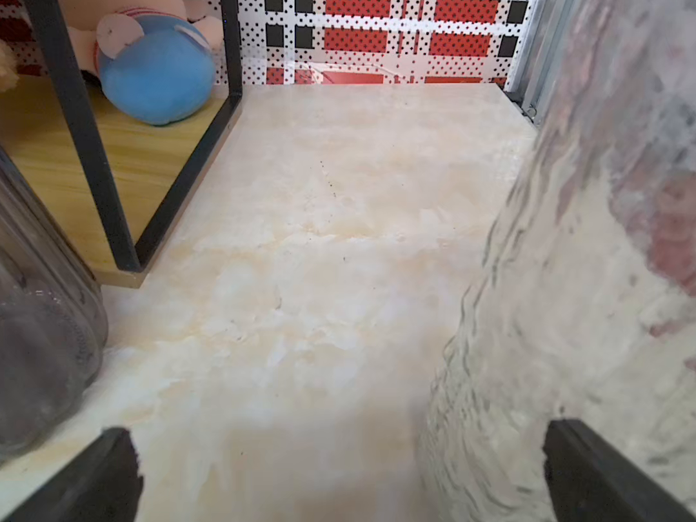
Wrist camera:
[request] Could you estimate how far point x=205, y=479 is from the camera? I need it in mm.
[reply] 189 millimetres
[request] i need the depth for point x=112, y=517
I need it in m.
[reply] 0.094 metres
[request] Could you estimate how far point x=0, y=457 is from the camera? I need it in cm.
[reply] 17.7 centimetres
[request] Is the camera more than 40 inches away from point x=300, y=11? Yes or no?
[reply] no
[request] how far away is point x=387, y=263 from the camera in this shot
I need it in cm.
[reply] 27.7 centimetres
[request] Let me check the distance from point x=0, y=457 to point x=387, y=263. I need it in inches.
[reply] 8.0 inches
